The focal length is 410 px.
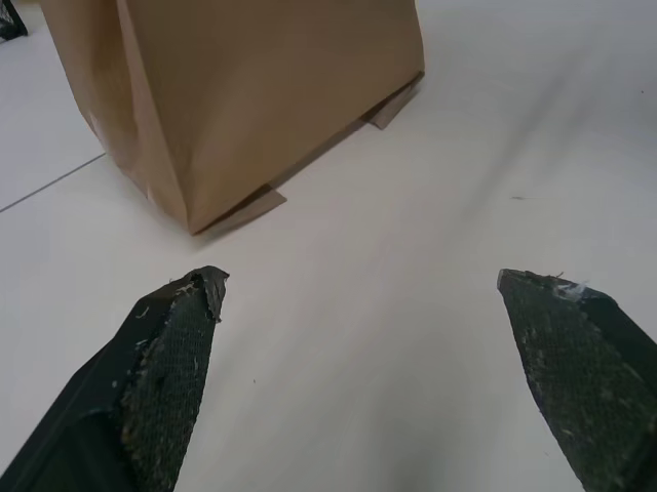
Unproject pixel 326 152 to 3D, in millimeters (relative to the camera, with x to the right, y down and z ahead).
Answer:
(-2, -62, 263)

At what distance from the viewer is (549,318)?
8.1 cm

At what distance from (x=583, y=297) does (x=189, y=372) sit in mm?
78

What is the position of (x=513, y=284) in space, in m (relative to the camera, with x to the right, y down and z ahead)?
(0.044, 0.009, 0.096)

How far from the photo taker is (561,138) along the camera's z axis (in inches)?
10.65

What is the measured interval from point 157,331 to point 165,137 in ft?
0.446

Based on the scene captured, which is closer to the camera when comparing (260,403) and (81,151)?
(260,403)

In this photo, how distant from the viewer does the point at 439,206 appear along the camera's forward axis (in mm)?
231

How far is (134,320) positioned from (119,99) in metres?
0.154

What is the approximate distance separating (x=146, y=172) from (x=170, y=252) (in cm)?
4.3

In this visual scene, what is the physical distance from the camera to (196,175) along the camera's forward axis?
199 millimetres

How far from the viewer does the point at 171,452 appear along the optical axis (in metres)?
0.070

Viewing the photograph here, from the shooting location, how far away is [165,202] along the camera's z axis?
0.690 feet

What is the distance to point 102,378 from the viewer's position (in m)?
0.060

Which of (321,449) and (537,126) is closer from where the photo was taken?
(321,449)

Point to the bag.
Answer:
(257, 92)

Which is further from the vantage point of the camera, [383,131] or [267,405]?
[383,131]

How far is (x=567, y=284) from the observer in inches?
3.31
